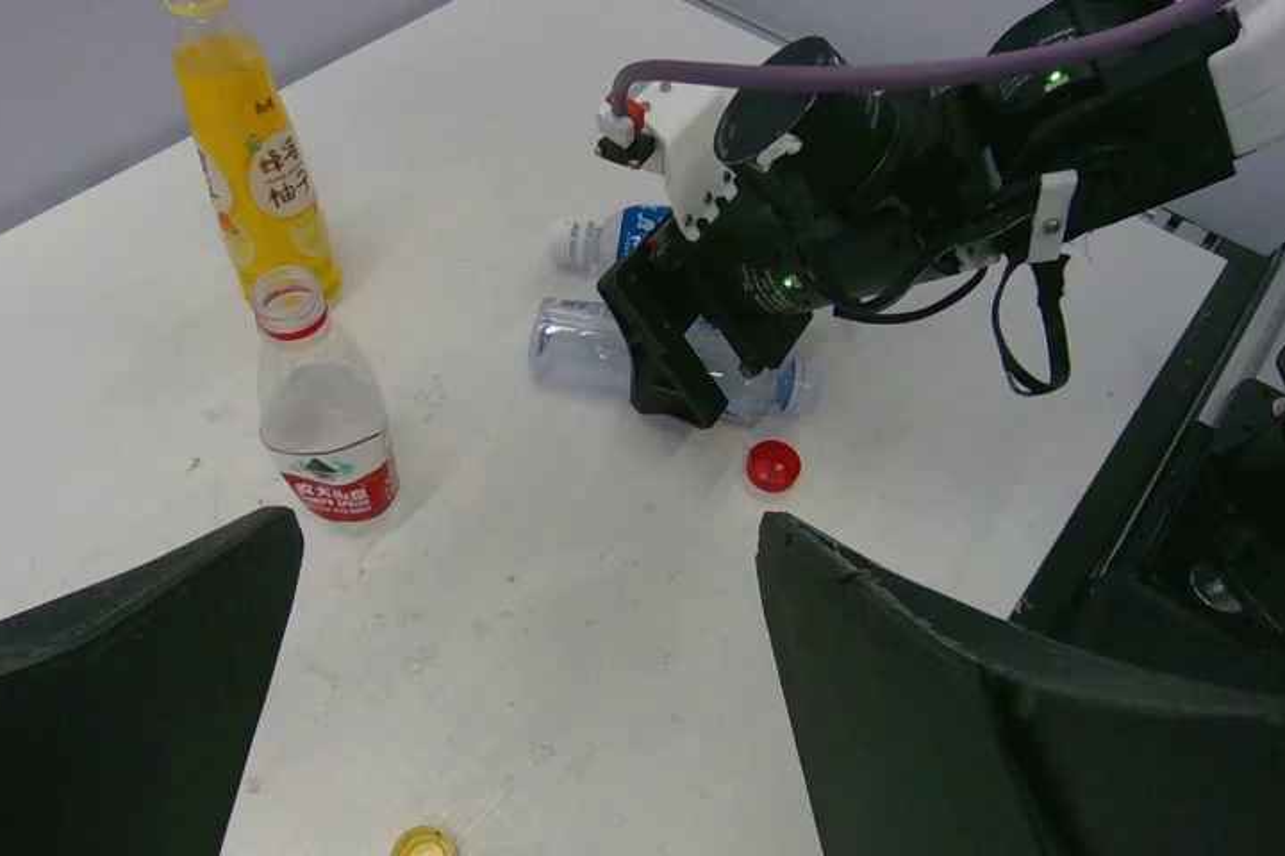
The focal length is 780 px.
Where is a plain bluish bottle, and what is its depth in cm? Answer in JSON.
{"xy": [580, 355], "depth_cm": 51.8}
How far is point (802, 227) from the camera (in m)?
0.30
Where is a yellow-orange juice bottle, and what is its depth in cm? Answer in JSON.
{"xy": [275, 236], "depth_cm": 47.8}
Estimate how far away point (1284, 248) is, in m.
0.61
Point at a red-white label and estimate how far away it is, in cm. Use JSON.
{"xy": [343, 480], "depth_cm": 40.1}
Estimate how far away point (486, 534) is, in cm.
45.7
